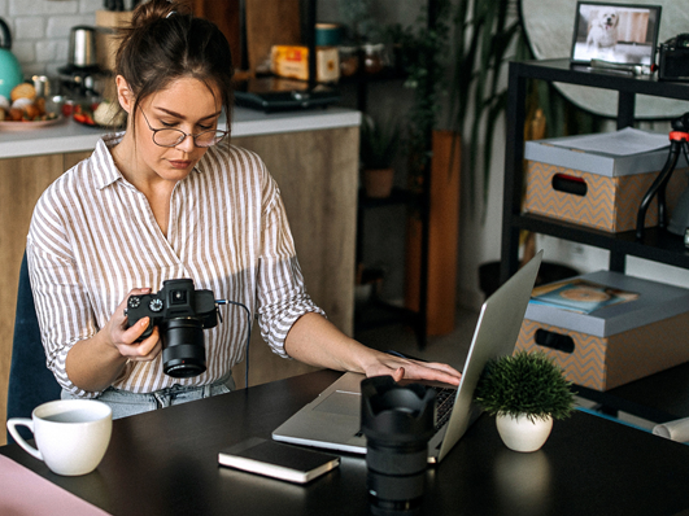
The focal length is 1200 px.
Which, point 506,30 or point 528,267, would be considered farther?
point 506,30

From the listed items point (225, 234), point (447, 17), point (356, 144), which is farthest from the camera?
point (447, 17)

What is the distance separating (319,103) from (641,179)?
3.77 feet

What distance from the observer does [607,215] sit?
265 cm

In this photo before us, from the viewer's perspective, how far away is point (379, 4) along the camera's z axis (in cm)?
449

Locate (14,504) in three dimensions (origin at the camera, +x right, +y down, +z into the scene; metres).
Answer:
(-0.39, 0.29, 1.38)

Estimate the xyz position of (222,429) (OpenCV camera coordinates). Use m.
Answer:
(-0.17, 0.24, 1.64)

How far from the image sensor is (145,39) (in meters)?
1.92

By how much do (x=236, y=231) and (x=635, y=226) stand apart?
3.29 feet

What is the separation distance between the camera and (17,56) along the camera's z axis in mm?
3616

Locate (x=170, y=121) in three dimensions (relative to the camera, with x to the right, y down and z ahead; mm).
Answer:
(-279, -220, 1914)

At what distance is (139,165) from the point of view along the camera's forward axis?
2.07 meters

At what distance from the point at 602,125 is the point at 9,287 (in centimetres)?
204

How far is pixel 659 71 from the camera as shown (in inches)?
99.7

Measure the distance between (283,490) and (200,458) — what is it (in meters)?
0.15

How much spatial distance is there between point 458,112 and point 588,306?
1780 millimetres

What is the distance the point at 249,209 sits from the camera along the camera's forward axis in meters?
2.19

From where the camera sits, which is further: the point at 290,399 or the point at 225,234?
the point at 225,234

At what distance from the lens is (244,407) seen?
1739mm

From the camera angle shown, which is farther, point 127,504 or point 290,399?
point 290,399

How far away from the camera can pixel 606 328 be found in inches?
104

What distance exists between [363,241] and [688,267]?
7.43 ft

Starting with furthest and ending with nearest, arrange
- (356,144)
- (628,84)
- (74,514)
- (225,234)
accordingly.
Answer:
(356,144), (628,84), (225,234), (74,514)
